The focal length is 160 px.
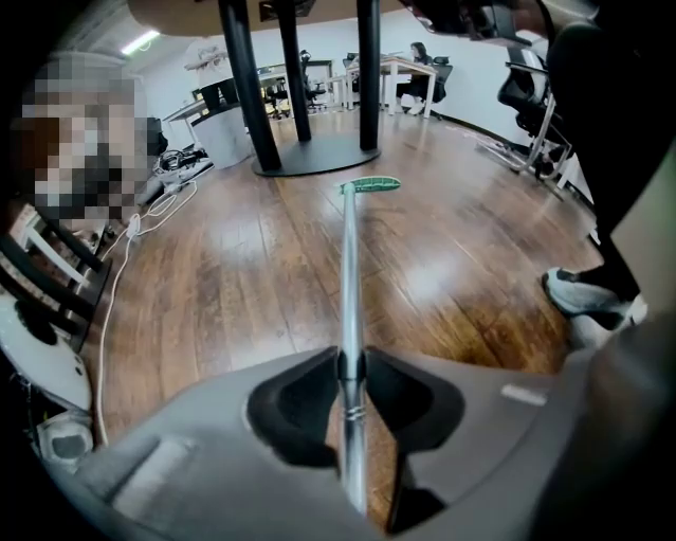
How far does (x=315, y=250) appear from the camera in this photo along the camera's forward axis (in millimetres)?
270

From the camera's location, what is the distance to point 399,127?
35.43 inches

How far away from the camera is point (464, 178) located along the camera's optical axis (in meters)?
0.409

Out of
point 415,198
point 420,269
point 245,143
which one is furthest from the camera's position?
point 245,143

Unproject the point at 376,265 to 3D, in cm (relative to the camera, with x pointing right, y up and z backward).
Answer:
(5.9, 0.8, -24.4)

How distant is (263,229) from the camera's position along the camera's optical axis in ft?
1.031

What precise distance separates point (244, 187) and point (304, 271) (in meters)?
0.418

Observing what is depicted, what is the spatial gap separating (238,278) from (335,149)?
0.600 metres

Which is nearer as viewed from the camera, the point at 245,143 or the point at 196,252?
the point at 196,252

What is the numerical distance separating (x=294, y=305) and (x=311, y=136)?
91.0 centimetres

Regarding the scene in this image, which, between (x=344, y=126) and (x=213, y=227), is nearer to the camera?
(x=213, y=227)

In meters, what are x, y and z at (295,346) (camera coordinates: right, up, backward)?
(-0.053, -0.095, -0.186)

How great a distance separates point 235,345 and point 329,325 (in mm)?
135

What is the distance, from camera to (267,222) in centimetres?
32.5

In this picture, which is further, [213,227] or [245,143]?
[245,143]

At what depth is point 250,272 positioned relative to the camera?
0.255 meters

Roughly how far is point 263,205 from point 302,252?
20.5cm

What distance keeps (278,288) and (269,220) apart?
0.178 m

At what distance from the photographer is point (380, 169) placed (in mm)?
435

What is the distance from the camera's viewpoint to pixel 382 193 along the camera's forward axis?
1.170 ft

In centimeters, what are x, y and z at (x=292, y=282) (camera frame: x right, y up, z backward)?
(-6.9, -1.8, -23.9)

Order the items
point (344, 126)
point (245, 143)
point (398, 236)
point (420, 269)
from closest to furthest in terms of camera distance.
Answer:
point (420, 269) < point (398, 236) < point (245, 143) < point (344, 126)

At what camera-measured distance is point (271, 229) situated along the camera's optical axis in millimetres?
312
